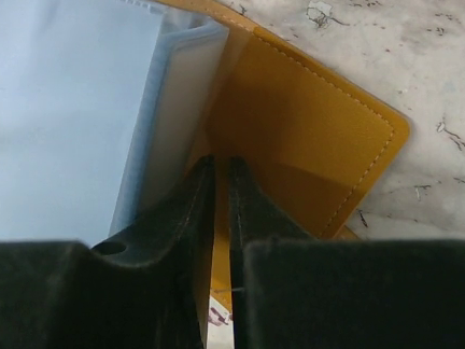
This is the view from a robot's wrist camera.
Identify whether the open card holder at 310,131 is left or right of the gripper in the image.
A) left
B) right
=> B)
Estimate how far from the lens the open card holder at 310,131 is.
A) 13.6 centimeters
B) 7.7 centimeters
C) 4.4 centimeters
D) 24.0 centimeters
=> A)
